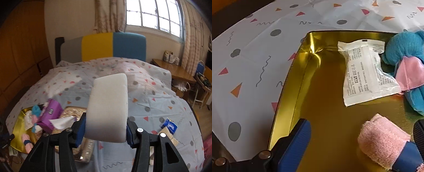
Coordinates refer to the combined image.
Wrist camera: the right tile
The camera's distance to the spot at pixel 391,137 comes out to 16 cm.
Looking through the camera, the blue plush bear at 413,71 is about 22 cm away.
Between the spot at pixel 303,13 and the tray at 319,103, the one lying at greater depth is the spot at pixel 303,13.
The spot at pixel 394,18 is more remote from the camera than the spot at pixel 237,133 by 15 cm.
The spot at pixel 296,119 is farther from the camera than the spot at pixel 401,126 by 3 cm.
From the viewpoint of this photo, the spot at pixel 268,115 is 25 cm away.
